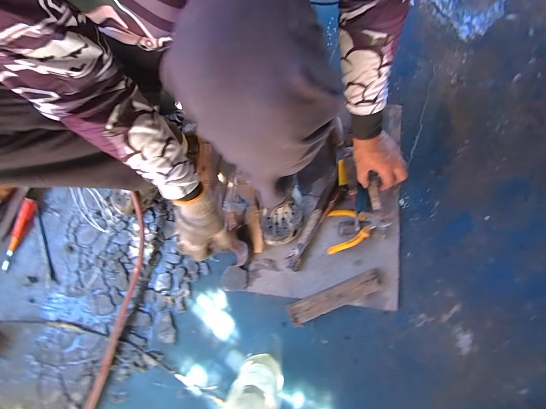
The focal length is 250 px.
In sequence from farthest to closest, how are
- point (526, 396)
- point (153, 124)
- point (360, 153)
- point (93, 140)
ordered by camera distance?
1. point (526, 396)
2. point (360, 153)
3. point (153, 124)
4. point (93, 140)

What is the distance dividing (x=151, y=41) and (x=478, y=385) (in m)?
0.922

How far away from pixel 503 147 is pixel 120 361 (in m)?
1.120

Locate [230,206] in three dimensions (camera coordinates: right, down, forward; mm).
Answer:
(-110, 6, 647)

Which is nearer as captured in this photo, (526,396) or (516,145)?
(526,396)

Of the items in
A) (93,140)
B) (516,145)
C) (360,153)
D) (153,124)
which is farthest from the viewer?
(516,145)

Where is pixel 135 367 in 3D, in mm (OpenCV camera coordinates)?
(-327, 388, 585)

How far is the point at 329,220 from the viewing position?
24.27 inches

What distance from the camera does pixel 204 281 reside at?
62.2 centimetres

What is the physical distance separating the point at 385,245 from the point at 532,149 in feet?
1.585

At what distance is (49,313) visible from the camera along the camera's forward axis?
0.621 metres

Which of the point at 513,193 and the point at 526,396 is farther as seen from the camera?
the point at 513,193

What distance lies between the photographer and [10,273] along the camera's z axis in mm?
649

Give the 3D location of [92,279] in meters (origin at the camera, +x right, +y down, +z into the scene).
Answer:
(-0.463, 0.194, 0.632)

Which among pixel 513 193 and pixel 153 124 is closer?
pixel 153 124

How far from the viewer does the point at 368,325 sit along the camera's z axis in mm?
590

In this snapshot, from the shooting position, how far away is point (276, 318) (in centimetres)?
59.9

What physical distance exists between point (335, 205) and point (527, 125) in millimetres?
583

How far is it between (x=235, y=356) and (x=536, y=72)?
1.109m

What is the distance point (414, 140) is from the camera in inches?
26.27

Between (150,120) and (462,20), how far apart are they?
37.65 inches

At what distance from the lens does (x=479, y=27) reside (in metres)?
0.748

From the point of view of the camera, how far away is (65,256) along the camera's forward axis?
0.649m
